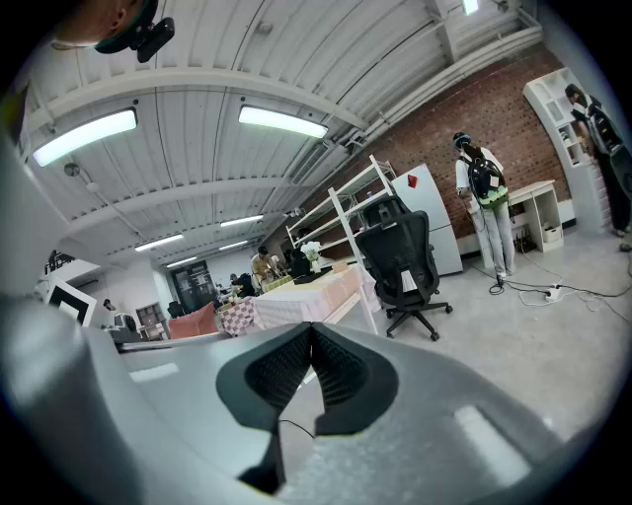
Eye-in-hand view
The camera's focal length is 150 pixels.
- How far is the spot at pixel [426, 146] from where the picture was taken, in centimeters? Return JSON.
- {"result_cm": 174.8}
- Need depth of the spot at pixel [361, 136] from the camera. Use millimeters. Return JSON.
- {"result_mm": 2127}
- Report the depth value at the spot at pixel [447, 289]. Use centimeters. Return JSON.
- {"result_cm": 139.3}
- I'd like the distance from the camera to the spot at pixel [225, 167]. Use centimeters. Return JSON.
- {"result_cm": 217.3}
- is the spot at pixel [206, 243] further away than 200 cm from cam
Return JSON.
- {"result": true}
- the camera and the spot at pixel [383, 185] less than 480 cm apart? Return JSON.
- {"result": true}
